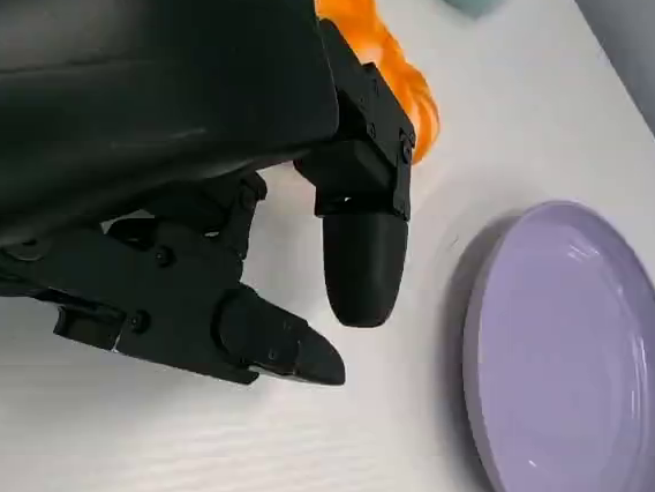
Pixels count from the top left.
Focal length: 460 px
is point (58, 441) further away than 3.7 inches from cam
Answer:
Yep.
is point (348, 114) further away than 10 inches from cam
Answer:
Nope.
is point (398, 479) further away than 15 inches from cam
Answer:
Nope.
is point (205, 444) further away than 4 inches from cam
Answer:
Yep.
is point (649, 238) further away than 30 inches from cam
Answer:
Nope.
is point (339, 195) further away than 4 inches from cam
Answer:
Yep.
